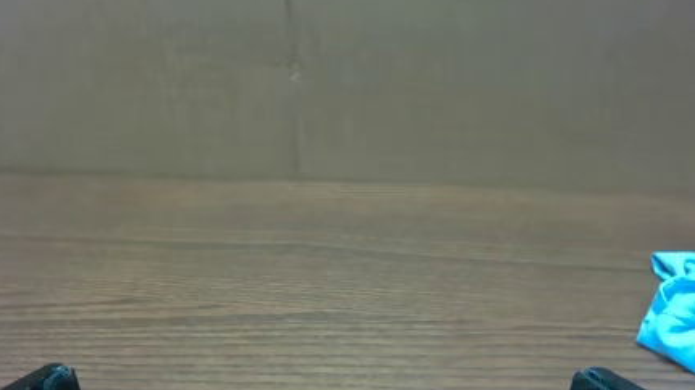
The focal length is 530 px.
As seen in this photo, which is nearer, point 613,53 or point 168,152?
point 613,53

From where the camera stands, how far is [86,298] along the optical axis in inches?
16.81

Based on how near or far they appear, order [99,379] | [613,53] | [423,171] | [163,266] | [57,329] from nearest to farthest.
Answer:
1. [99,379]
2. [57,329]
3. [163,266]
4. [613,53]
5. [423,171]

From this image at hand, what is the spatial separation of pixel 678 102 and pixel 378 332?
420 millimetres

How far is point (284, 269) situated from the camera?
46.9 cm

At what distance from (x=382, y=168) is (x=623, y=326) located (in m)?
0.313

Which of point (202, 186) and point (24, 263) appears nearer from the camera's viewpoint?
point (24, 263)

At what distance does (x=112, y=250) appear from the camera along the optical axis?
0.498 meters

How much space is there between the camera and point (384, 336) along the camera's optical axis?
38.7cm

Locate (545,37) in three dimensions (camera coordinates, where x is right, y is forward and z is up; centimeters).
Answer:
(20.5, 55.2, 16.3)

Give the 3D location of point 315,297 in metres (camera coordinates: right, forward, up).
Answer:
(-0.027, 0.431, -0.085)

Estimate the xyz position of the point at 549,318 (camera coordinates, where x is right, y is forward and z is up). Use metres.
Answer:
(0.154, 0.407, -0.095)

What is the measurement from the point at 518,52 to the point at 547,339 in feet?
1.023

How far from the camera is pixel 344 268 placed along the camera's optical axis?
469 millimetres

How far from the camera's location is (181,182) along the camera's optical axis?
644 millimetres

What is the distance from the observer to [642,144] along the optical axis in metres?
0.588

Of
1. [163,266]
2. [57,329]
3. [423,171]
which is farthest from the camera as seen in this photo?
[423,171]

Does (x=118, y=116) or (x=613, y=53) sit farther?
(x=118, y=116)

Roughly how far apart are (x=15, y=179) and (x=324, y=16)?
1.486ft

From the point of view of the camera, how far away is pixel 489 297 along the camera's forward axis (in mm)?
432

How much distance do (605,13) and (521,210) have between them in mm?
214

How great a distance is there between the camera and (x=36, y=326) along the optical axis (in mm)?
394

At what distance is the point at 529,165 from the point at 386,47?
0.213m
